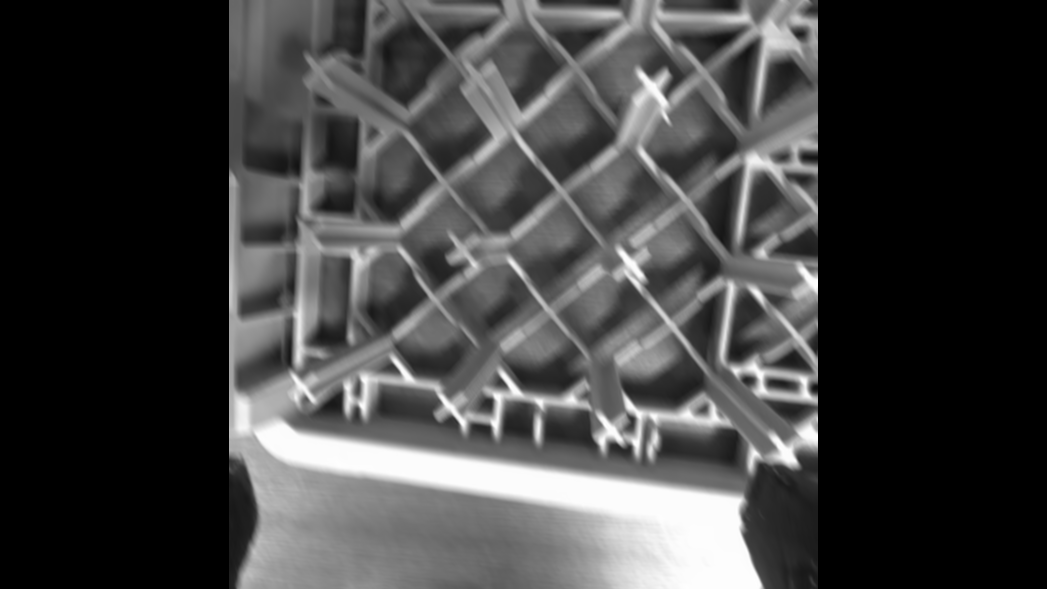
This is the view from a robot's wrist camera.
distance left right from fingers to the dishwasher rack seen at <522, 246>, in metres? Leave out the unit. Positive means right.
0.010
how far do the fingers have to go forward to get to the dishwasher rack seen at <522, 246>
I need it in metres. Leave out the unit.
0.175
